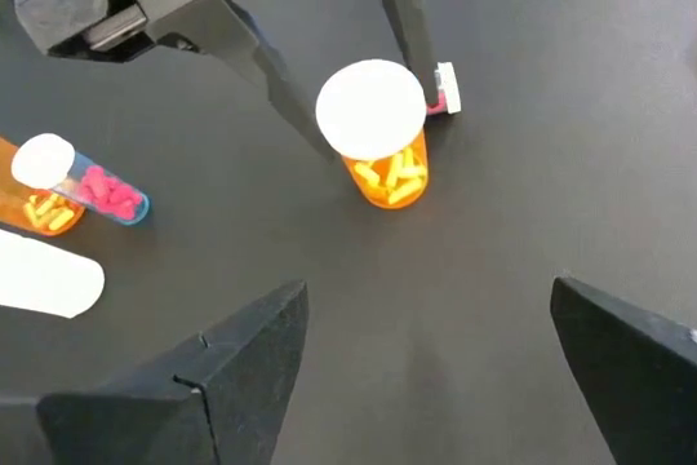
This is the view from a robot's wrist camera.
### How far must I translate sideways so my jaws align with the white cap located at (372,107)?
0.9 in to the left

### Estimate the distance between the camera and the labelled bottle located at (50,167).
around 7.8 in

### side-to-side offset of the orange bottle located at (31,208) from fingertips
9.0 in to the left

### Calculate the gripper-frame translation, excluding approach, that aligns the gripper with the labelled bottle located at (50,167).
7.0 in to the left; 0.6 in up

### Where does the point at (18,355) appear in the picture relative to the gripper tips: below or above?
below

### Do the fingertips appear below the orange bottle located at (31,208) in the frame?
yes

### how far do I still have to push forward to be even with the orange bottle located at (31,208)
around 5.4 in

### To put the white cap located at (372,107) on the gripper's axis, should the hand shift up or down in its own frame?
up

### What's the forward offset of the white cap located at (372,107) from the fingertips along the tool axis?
around 3.2 in

